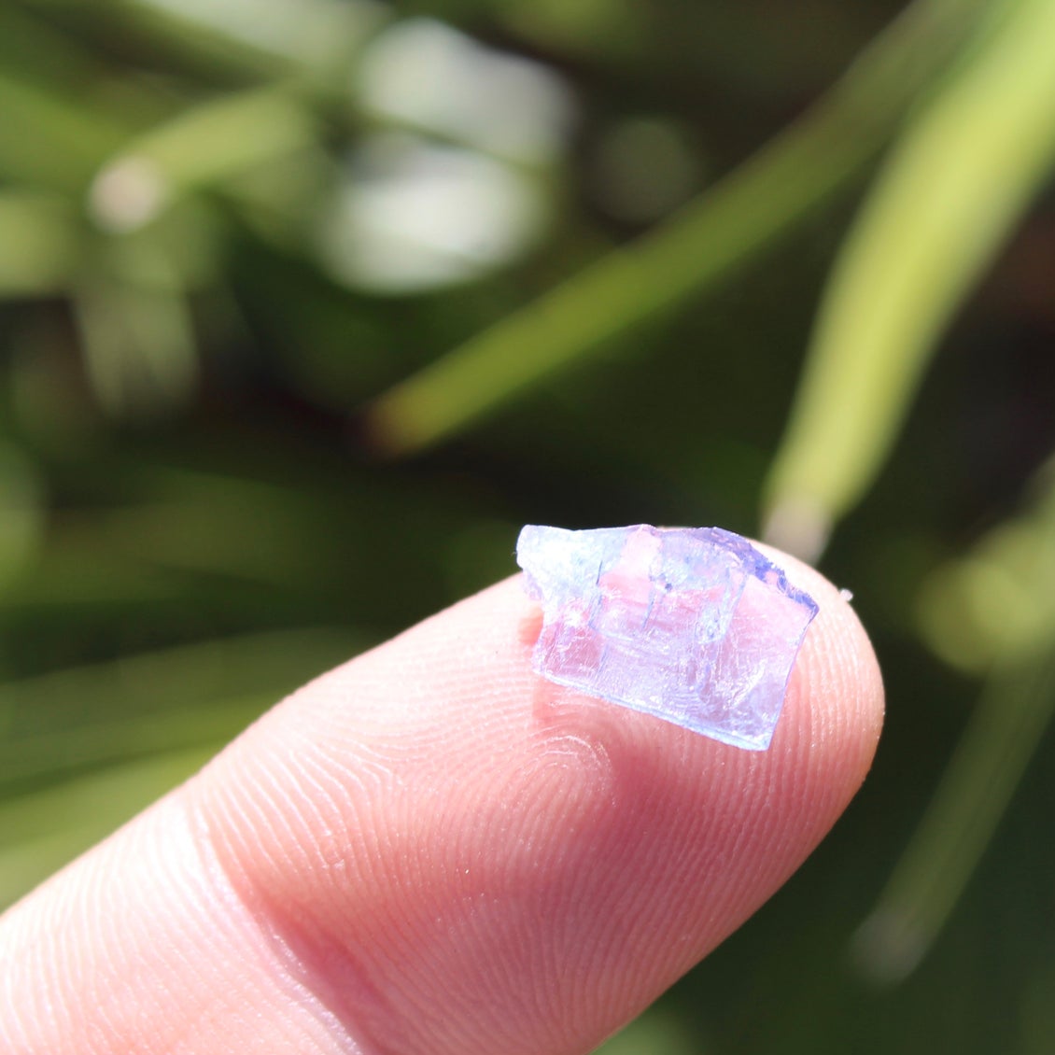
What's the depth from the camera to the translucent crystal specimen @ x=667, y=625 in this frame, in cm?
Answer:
7.1
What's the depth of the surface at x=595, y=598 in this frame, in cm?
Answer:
7.1
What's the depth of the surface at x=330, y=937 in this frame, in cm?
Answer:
7.3
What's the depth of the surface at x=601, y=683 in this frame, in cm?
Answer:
6.9
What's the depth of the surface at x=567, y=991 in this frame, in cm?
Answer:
7.2
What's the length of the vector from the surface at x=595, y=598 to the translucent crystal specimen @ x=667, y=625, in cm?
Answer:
0.3
